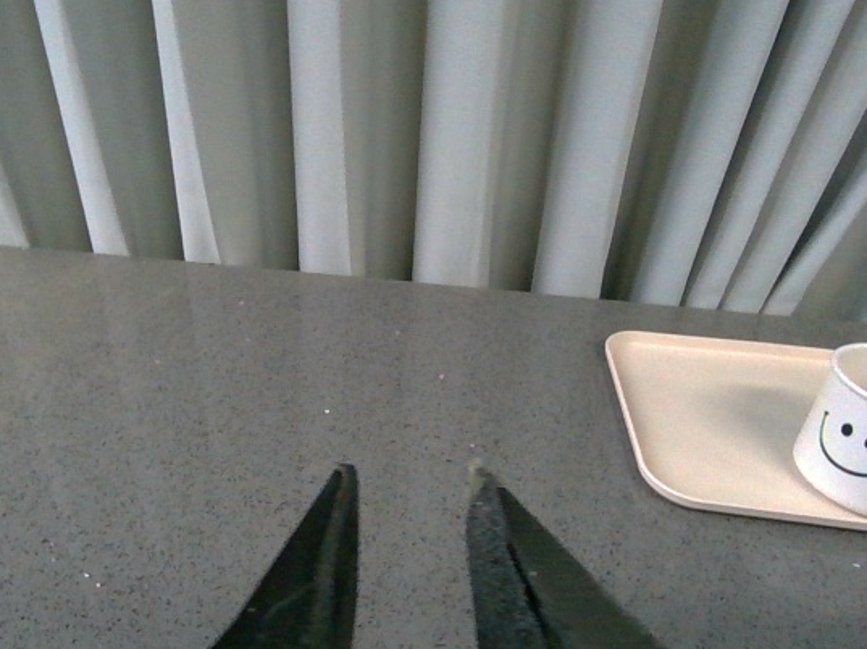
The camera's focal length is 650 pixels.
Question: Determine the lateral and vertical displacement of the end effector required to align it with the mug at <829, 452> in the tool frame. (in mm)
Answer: right by 305, down by 197

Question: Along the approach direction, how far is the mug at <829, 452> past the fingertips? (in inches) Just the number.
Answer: 9.8

